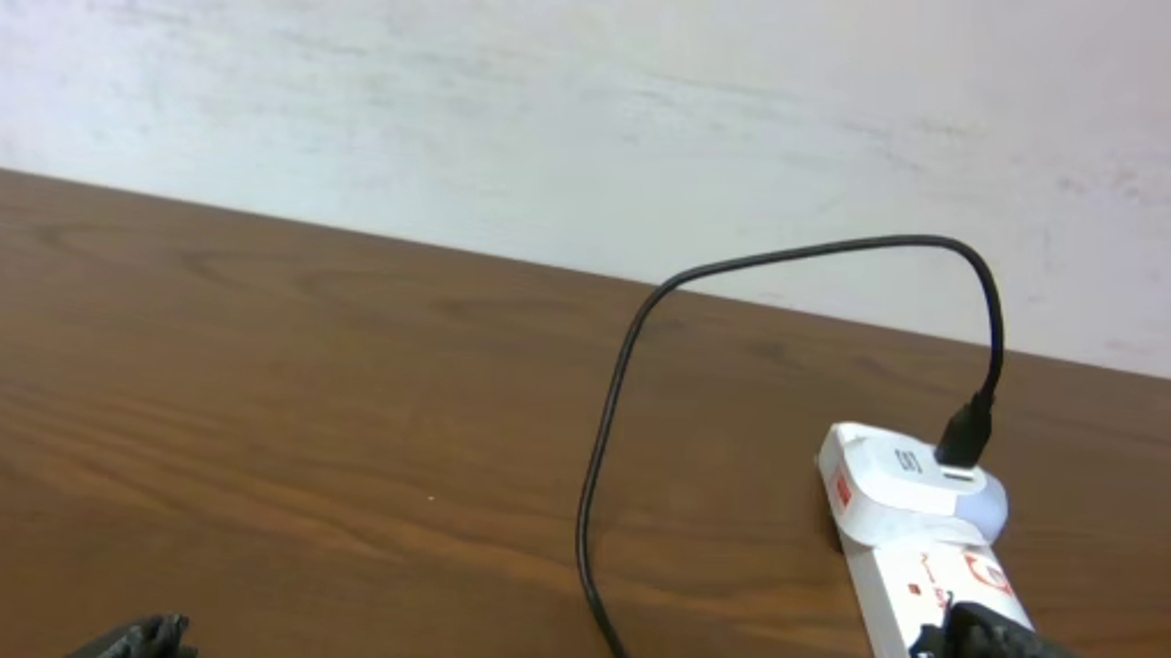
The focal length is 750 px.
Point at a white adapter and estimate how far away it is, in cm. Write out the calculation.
Position in the image: (921, 509)
Opposite edges: (867, 623), (1008, 582)
Apparent size = sqrt((1008 - 867)^2 + (623 - 582)^2) = 147 px
Actual size ≈ 6.1 cm
Depth = focal length * actual size / apparent size = 750 * 6.1 / 147 = 31.1 cm
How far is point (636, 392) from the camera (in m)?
0.450
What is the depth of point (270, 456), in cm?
36.6
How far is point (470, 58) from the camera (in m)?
0.540
